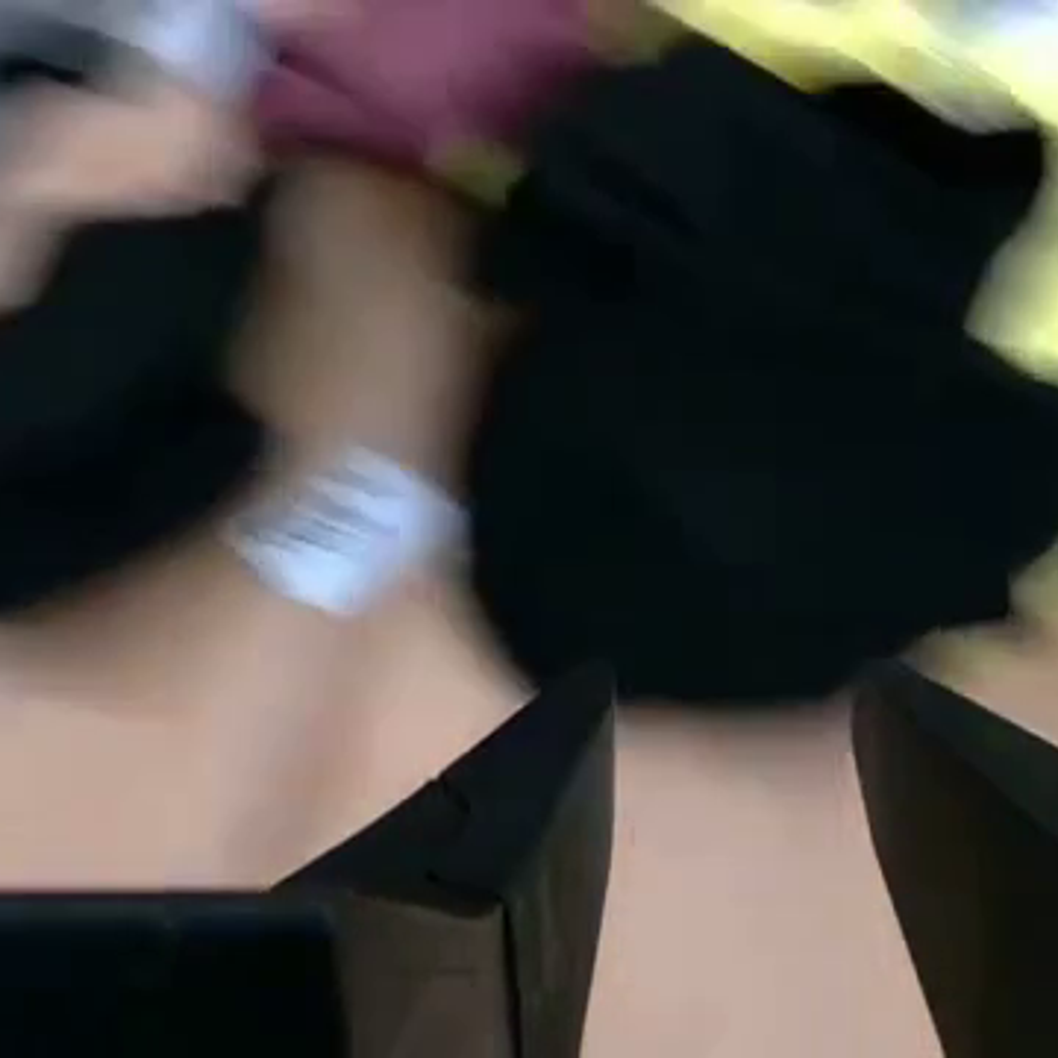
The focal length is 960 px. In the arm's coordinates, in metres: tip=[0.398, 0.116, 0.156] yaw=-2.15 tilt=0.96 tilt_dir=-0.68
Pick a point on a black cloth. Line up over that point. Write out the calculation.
Black cloth: at (774, 474)
Going straight down, the gripper lands at: (593, 955)
Error right in the picture ≈ 0.033 m
Error up in the picture ≈ 0.096 m
Picture right, in the arm's axes = (cos(yaw), sin(yaw)) = (cos(-2.15), sin(-2.15)) = (-0.547, -0.837)
Picture up, in the arm's axes = (-sin(yaw), cos(yaw)) = (0.837, -0.547)
Move = error right · picture right + error up · picture up = 0.033 · (-0.547, -0.837) + 0.096 · (0.837, -0.547) = (0.062, -0.080) m
Goal = tip + move = (0.398, 0.116) + (0.062, -0.080) = (0.460, 0.036) m
Length of the move = √(0.062² + (-0.080)²) = 0.101 m
Lined up already (within 0.02 m)? 0.101 ≥ 0.02, so no
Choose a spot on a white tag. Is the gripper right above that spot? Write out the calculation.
White tag: at (345, 533)
Going straight down, the gripper lands at: (593, 955)
Error right in the picture ≈ -0.078 m
Error up in the picture ≈ 0.112 m
Picture right, in the arm's axes = (cos(yaw), sin(yaw)) = (cos(-2.15), sin(-2.15)) = (-0.547, -0.837)
Picture up, in the arm's axes = (-sin(yaw), cos(yaw)) = (0.837, -0.547)
Move = error right · picture right + error up · picture up = -0.078 · (-0.547, -0.837) + 0.112 · (0.837, -0.547) = (0.136, 0.004) m
Goal = tip + move = (0.398, 0.116) + (0.136, 0.004) = (0.534, 0.120) m
Length of the move = √(0.136² + 0.004²) = 0.136 m
Lined up (within 0.02 m)? 0.136 ≥ 0.02, so no
